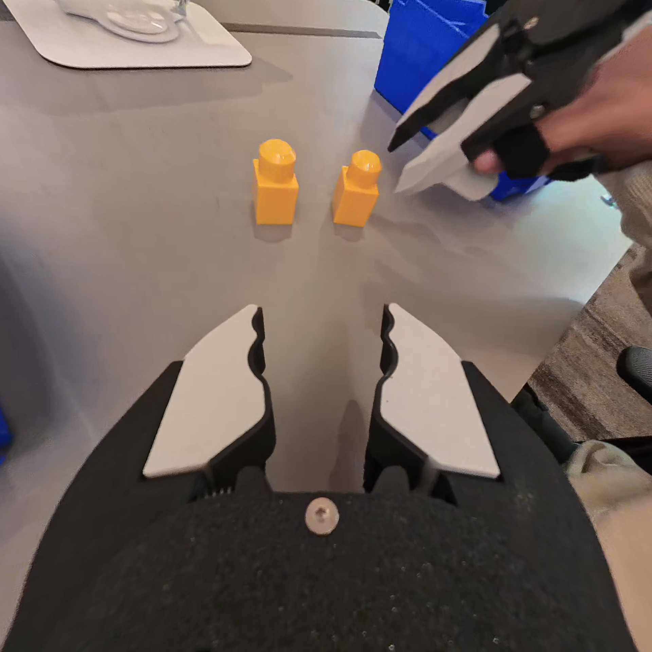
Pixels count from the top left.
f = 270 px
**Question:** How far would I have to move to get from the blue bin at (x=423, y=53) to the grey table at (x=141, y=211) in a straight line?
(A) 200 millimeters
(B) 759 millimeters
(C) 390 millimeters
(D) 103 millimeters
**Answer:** C

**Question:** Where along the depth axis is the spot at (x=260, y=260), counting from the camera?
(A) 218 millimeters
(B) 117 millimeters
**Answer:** A

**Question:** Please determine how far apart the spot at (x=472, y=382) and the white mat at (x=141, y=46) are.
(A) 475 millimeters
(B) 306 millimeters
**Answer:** A

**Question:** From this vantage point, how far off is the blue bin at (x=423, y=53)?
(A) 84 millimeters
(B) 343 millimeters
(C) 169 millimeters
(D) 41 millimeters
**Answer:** B

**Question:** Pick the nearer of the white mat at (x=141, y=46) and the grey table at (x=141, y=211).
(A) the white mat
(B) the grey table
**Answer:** B

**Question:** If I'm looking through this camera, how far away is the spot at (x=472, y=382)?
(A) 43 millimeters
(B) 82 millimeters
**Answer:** B

